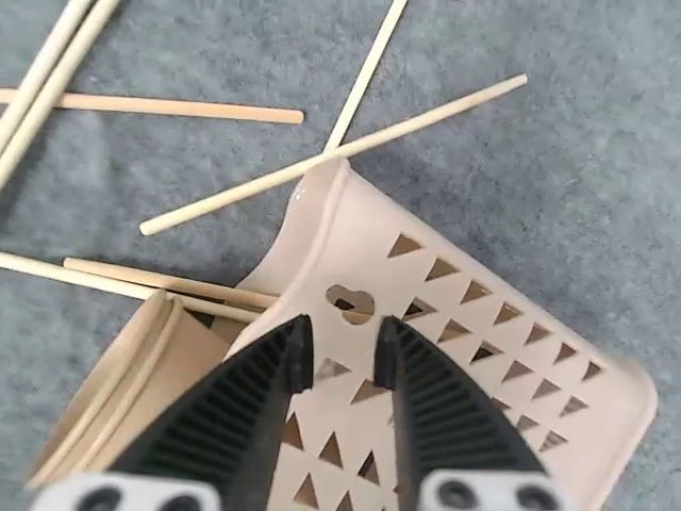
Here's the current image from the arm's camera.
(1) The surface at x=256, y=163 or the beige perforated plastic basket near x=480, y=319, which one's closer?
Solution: the beige perforated plastic basket near x=480, y=319
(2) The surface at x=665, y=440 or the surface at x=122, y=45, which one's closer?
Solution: the surface at x=122, y=45
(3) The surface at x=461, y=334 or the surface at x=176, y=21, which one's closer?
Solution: the surface at x=461, y=334
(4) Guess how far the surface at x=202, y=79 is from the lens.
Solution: 8.1 in
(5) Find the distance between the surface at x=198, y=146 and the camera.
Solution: 8.2 in
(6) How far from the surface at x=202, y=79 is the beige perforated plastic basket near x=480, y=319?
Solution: 5.9 in
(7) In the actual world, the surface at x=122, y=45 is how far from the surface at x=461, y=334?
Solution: 6.9 in
